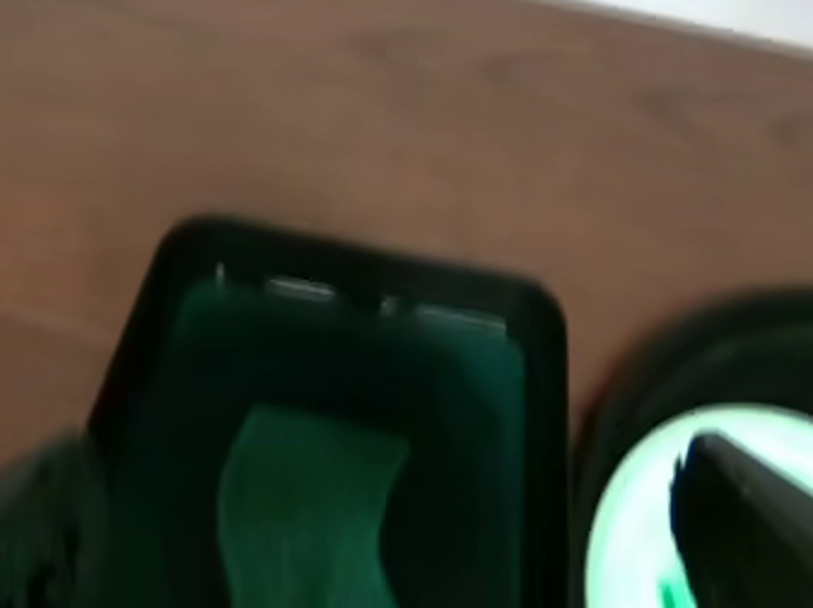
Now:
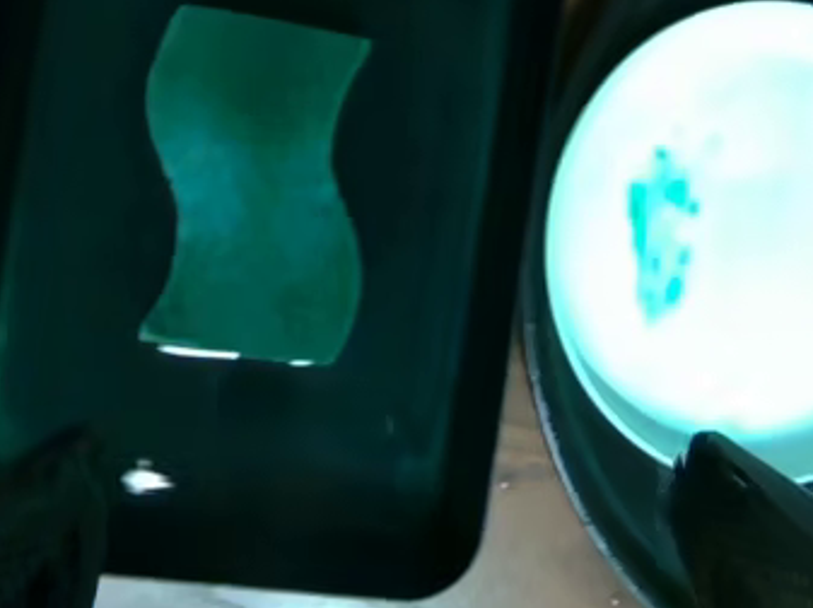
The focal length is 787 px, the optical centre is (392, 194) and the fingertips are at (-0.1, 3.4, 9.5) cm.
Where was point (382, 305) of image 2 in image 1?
out of view
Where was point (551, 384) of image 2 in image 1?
out of view
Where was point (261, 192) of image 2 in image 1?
[315, 573]
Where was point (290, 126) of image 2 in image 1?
[343, 510]
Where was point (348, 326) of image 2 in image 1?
out of view
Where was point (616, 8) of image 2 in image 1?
[609, 425]
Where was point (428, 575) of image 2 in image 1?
out of view
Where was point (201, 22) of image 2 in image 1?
[269, 420]
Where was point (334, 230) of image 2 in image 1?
out of view
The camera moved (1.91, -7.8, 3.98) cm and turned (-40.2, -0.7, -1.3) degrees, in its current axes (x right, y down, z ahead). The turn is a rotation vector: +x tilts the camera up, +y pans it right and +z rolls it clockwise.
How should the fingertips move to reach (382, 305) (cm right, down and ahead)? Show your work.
In image 1: out of view, so can't triangulate
Depth ≈ 29.8 cm
Right of the camera = (x - centre x) × depth / focal length = (382 - 392) × 29.8 / 787 = -0.4 cm
Down from the camera = (y - centre y) × depth / focal length = (305 - 194) × 29.8 / 787 = 4.2 cm
Offset = (right, down, depth) - fingertips = (-0.4, 4.2, 29.8) - (-0.1, 3.4, 9.5) = (-0.3, 0.8, 20.3) cm
Would the fingertips close on that exact spot? no
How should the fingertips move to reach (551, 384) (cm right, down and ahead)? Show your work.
In image 1: out of view, so can't triangulate
Depth ≈ 29.4 cm
Right of the camera = (x - centre x) × depth / focal length = (551 - 392) × 29.4 / 787 = 5.9 cm
Down from the camera = (y - centre y) × depth / focal length = (384 - 194) × 29.4 / 787 = 7.1 cm
Offset = (right, down, depth) - fingertips = (5.9, 7.1, 29.4) - (-0.1, 3.4, 9.5) = (6.0, 3.7, 19.9) cm
Would the fingertips close on that exact spot? no
